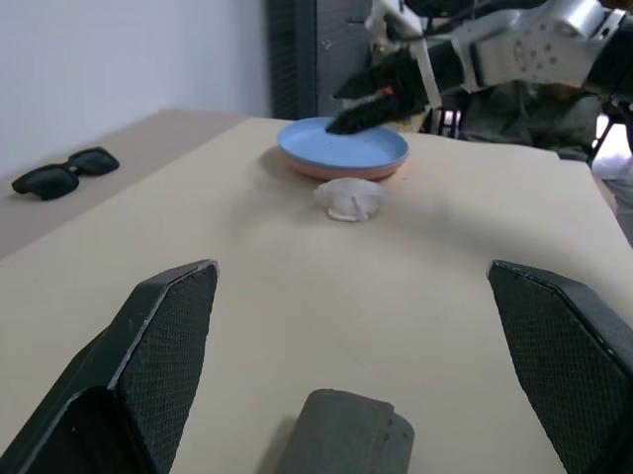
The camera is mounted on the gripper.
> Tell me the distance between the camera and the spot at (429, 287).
roughly 33.8cm
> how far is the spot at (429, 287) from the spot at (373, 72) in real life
roughly 21.3cm
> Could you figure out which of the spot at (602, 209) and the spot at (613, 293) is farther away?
the spot at (602, 209)
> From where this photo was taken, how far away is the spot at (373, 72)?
roughly 37.7cm
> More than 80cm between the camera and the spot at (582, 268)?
no
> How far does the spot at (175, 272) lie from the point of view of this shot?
roughly 8.6cm
